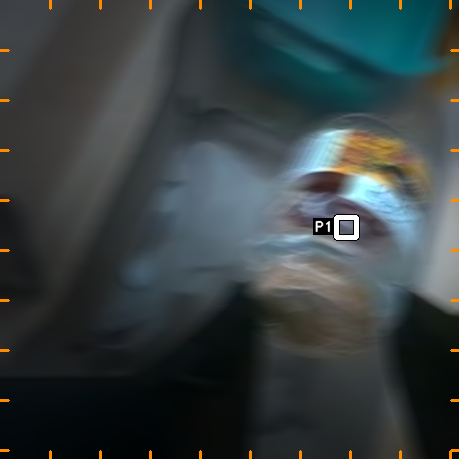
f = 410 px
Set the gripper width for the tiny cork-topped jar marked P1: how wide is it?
Around 3.6 centimeters
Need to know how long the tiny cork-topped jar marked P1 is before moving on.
Around 6.4 centimeters
